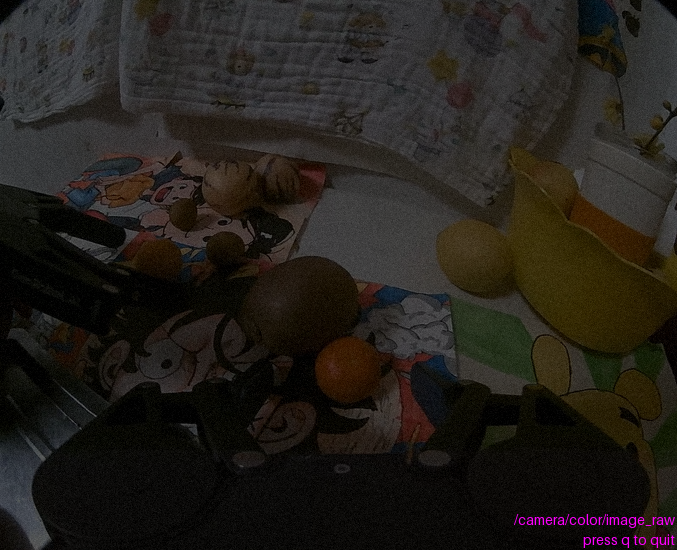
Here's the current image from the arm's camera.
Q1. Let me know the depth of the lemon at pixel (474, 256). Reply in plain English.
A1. The lemon at pixel (474, 256) lies at roughly 21.8 cm from the camera.

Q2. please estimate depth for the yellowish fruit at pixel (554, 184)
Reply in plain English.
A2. The z-distance from the camera to the yellowish fruit at pixel (554, 184) is 20.6 cm.

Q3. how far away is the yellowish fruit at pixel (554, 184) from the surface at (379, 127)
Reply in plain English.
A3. A straight line from the surface at (379, 127) to the yellowish fruit at pixel (554, 184) would be 16.7 cm long.

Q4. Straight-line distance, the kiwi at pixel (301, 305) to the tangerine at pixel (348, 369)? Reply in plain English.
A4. A string stretched from the kiwi at pixel (301, 305) to the tangerine at pixel (348, 369) would measure 3.8 cm.

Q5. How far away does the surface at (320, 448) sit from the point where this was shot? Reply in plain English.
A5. As far as I can tell, the surface at (320, 448) is 14.0 cm from the camera.

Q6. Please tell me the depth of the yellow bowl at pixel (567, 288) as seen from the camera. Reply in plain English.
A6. The distance from the camera to the yellow bowl at pixel (567, 288) is 17.7 cm.

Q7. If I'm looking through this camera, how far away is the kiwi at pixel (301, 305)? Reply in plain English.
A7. Measured from the camera, the kiwi at pixel (301, 305) is 14.8 cm away.

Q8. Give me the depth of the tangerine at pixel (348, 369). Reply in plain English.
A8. From where the picture was taken, the tangerine at pixel (348, 369) is about 14.9 cm away.

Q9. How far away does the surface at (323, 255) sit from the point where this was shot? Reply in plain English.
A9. The depth at the surface at (323, 255) is 25.3 cm.

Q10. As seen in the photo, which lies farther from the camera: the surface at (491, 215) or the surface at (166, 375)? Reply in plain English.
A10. Comparing the surface at (166, 375) and the surface at (491, 215), the more distant object is the surface at (491, 215).

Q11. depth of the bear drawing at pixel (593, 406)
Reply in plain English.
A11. The camera is separated from the bear drawing at pixel (593, 406) by 16.4 cm.

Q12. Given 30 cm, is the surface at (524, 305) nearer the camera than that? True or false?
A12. true

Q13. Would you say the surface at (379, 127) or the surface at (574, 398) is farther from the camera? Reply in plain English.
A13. Given the surface at (379, 127) and the surface at (574, 398), the farther one from the lens is the surface at (379, 127).

